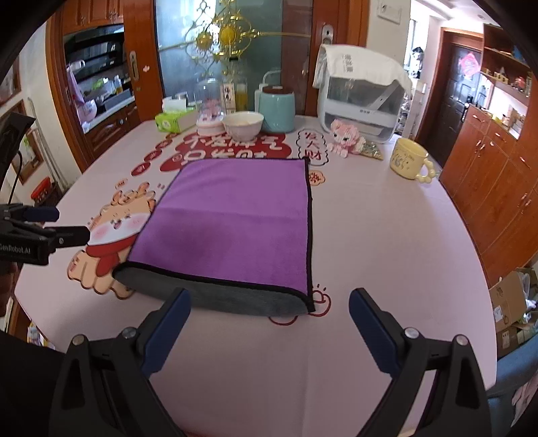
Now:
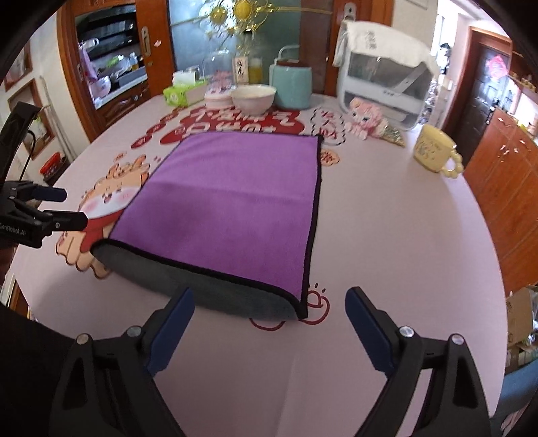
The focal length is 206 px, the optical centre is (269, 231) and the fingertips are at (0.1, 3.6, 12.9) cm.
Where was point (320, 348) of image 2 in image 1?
[328, 335]
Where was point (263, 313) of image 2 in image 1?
[279, 311]
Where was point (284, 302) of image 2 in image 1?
[296, 300]
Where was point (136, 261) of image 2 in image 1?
[159, 280]
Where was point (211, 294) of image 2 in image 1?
[233, 301]
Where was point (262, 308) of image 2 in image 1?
[279, 307]
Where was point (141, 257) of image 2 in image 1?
[164, 276]
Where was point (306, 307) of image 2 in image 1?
[313, 303]
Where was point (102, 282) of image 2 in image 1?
[125, 302]
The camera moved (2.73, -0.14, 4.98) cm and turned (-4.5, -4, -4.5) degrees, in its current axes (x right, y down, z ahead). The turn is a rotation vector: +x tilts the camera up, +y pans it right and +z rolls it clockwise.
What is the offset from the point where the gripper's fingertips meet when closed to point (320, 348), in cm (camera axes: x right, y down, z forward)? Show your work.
Same point in image 1: (328, 335)
Lens distortion: noticeable, but triangulation still works here
Corrected for the turn = (328, 335) rotated by (4.5, 4, 4.5) degrees = (334, 322)
Shift in y = 322 − 348 = -26 px
Pixels from centre = 322 − 231 = 91 px
Depth = (focal length × move down − pixels from centre × move ahead) / shift = (206 × (-0.14) − 91 × 4.98) / (-26) = (-28.84 − 453.18) / (-26) = -482.02 / (-26) = 18.5 cm
Right of the camera ≈ 5.3 cm
Down from the camera ≈ 12.2 cm
Offset = (right, down, depth) − fingertips = (5.3, 12.2, 18.5) − (0.1, 3.6, 12.9) = (5.2, 8.6, 5.6) cm
If I closed now, would that point be between the fingertips? no
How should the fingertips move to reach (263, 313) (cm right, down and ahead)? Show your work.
Same point in image 1: (279, 311)
Lens distortion: small
Corrected for the turn = (279, 311) rotated by (4.5, 4, 4.5) degrees = (287, 294)
Shift in x = 287 − 263 = 24 px
Pixels from centre = 287 − 269 = 18 px
Depth = (focal length × move right − pixels from centre × move ahead) / shift = (206 × 2.73 − 18 × 4.98) / 24 = (562.38 − 89.64) / 24 = 472.74 / 24 = 19.7 cm
Right of the camera ≈ -0.7 cm
Down from the camera ≈ 8.3 cm
Offset = (right, down, depth) − fingertips = (-0.7, 8.3, 19.7) − (0.1, 3.6, 12.9) = (-0.8, 4.7, 6.8) cm
If I closed now, would that point be between the fingertips? no
